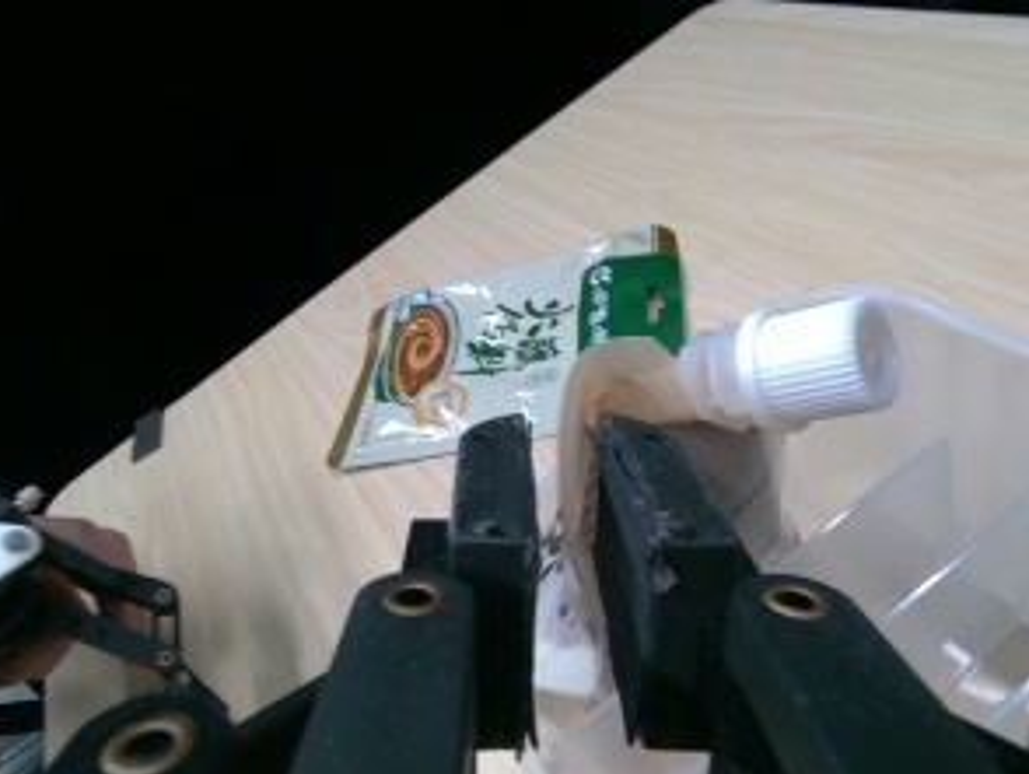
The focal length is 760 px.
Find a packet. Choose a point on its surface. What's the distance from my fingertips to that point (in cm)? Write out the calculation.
Where the fingertips would meet: pixel (546, 464), depth ~ 11.2 cm
Packet: pixel (498, 344), depth ~ 38.7 cm
Ahead = object depth - fingertip depth = 38.7 - 11.2 = 27.5 cm
Right of the fingertips ~ -0.2 cm
Down from the fingertips ~ -4.4 cm
Distance = sqrt(ahead**2 + right**2 + down**2) = sqrt(27.5**2 + (-0.2)**2 + (-4.4)**2) = 27.9 cm
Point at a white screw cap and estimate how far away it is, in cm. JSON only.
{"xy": [803, 358], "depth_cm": 10.8}
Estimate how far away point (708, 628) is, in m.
0.074
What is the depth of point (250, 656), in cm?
33.5
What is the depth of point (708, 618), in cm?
7.5
